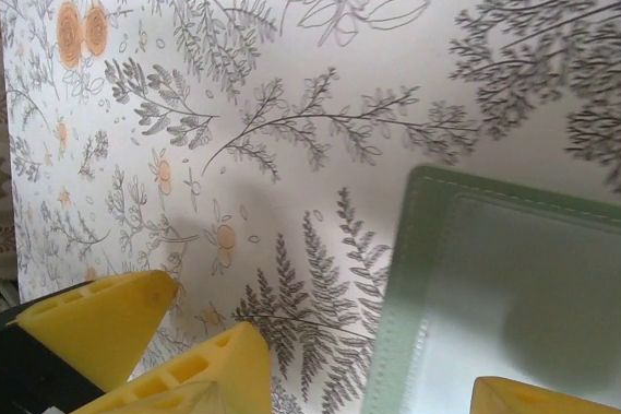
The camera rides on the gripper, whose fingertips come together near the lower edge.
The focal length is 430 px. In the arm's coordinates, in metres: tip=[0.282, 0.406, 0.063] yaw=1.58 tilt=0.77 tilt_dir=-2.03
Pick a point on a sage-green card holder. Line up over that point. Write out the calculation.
Sage-green card holder: at (547, 290)
Where the gripper would land: (443, 340)
Gap right in the picture ≈ 0.028 m
Gap up in the picture ≈ 0.019 m
Picture right, in the arm's axes = (cos(yaw), sin(yaw)) = (cos(1.58), sin(1.58)) = (-0.009, 1.000)
Picture up, in the arm's axes = (-sin(yaw), cos(yaw)) = (-1.000, -0.009)
Move = gap right · picture right + gap up · picture up = 0.028 · (-0.009, 1.000) + 0.019 · (-1.000, -0.009) = (-0.019, 0.028) m
New position = tip + move = (0.282, 0.406) + (-0.019, 0.028) = (0.263, 0.434) m
Length of the move = √((-0.019)² + 0.028²) = 0.034 m
Lined up already (within 0.02 m)? 0.034 ≥ 0.02, so no
